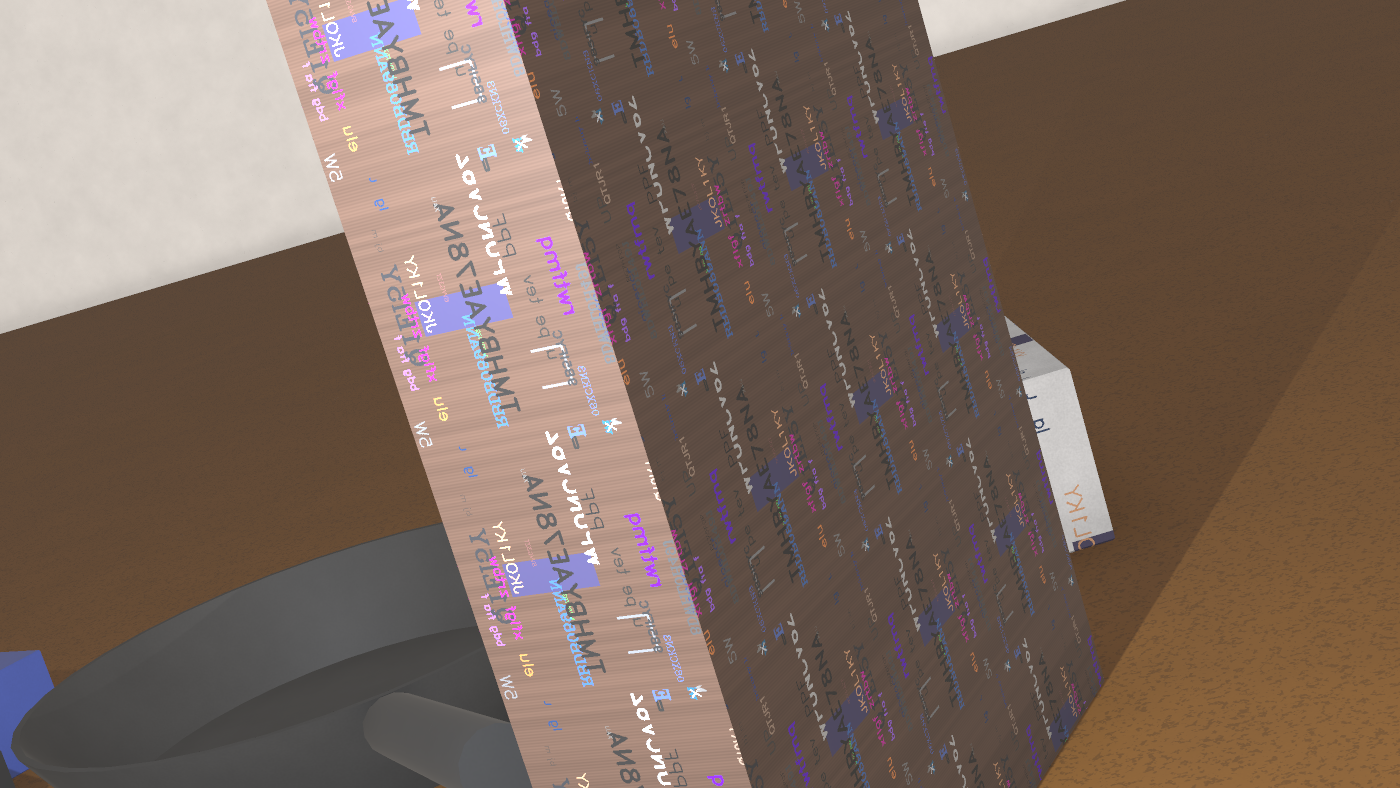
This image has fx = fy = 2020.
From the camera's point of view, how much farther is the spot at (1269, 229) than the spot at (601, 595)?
Around 76.6 cm, I think.
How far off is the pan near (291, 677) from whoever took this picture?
87.0 cm, roughly.
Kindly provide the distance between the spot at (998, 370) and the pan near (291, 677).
Estimated: 41.0 cm.
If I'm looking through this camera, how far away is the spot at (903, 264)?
Roughly 53.6 cm from the viewpoint.
